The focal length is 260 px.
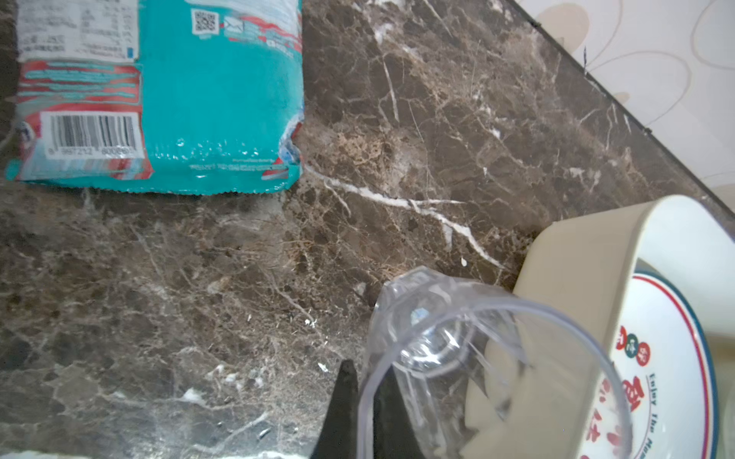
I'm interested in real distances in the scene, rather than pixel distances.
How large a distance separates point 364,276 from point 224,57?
136 millimetres

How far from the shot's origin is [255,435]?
14.5cm

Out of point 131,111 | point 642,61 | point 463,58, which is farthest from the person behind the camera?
point 642,61

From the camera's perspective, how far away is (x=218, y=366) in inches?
5.58

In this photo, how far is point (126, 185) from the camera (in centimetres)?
12.7

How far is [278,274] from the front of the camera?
155mm

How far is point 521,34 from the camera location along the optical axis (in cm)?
23.4

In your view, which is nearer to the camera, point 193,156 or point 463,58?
point 193,156

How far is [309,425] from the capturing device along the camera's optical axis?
15.4 cm

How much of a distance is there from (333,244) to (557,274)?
147 millimetres

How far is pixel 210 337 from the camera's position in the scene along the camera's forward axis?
14.2 centimetres

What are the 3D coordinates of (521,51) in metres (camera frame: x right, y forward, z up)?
(0.141, 0.232, 0.150)

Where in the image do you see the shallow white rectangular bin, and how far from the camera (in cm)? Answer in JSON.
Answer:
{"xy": [576, 278], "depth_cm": 15.5}

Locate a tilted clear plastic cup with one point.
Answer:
(437, 318)

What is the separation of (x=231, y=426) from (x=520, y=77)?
32.3 cm

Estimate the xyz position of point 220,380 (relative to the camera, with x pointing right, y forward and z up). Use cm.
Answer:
(-7.9, 14.2, -7.8)

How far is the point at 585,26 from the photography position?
260 millimetres

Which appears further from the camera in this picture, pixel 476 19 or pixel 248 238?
pixel 476 19

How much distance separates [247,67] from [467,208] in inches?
6.59
